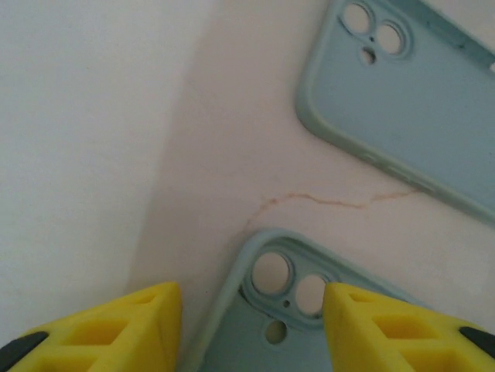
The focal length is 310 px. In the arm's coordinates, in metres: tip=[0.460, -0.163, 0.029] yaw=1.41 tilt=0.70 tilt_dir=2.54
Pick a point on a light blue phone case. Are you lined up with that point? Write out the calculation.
Light blue phone case: pixel (411, 110)
Spot straight below the gripper: (244, 294)
Offset right in the image ≈ 0.075 m
Offset up in the image ≈ 0.072 m
Image right, in the arm's axes = (cos(yaw), sin(yaw)) = (cos(1.41), sin(1.41)) = (0.160, 0.987)
Image up, in the arm's axes = (-sin(yaw), cos(yaw)) = (-0.987, 0.160)
Move = offset right * image right + offset up * image up = 0.075 * (0.160, 0.987) + 0.072 * (-0.987, 0.160) = (-0.059, 0.086) m
New position = tip + move = (0.460, -0.163) + (-0.059, 0.086) = (0.401, -0.077) m
Distance to move = sqrt((-0.059)^2 + 0.086^2) = 0.104 m
Lined up (within 0.02 m)? 0.104 >= 0.02, so no
